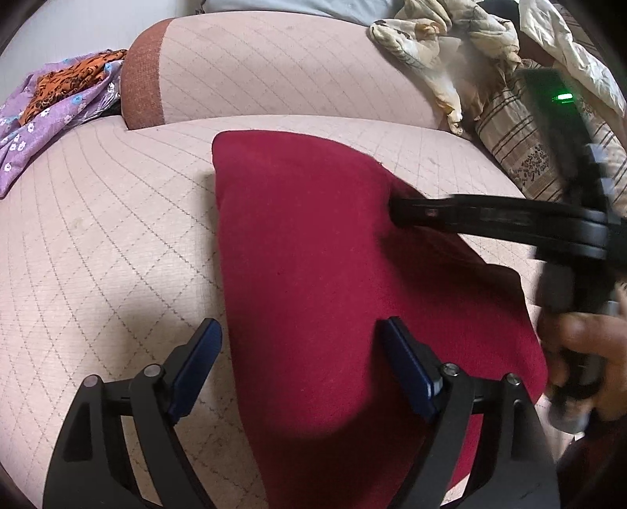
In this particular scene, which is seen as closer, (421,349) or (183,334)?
(421,349)

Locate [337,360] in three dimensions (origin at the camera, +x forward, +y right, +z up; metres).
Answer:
(0.096, 0.015, -0.044)

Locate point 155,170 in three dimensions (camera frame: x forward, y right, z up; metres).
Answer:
(0.223, -0.165, 0.098)

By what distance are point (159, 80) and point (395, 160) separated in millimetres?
403

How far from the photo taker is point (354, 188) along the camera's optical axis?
15.1 cm

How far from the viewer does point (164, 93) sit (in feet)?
0.94

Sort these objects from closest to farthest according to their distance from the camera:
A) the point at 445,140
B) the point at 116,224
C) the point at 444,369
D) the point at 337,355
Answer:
1. the point at 444,369
2. the point at 337,355
3. the point at 116,224
4. the point at 445,140

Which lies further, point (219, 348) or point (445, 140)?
point (445, 140)

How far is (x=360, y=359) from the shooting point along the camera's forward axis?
0.10 m

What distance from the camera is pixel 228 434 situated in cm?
10.3

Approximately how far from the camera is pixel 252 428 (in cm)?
8.5

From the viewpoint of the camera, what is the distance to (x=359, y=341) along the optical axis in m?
0.10

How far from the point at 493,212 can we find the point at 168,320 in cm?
18.8

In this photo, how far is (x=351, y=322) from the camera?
107 millimetres

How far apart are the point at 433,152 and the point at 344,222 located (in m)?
0.34

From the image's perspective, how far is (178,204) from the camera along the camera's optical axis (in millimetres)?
196

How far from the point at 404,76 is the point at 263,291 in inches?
20.63

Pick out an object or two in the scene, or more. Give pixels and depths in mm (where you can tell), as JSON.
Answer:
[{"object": "purple floral garment", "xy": [57, 116]}, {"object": "backrest", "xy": [274, 67], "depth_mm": 315}, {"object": "red cloth", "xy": [314, 274], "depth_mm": 114}, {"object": "striped cushion", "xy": [521, 145]}]
